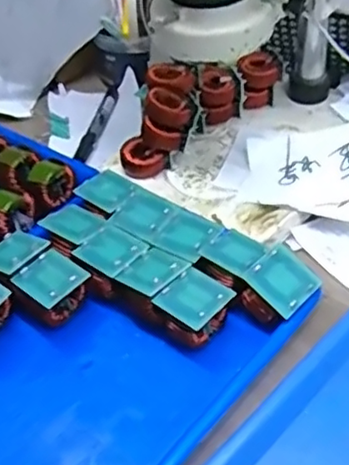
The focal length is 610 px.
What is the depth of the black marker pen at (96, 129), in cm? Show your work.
Edge pixels: (117, 86), (79, 161)
Actual size across the view ≈ 9.4 cm
Size in pixels = √((117 - 79)² + (161 - 86)²) = 84 px
Depth = focal length · actual size / size in pixels = 610 · 9.4 / 84 = 68.3 cm
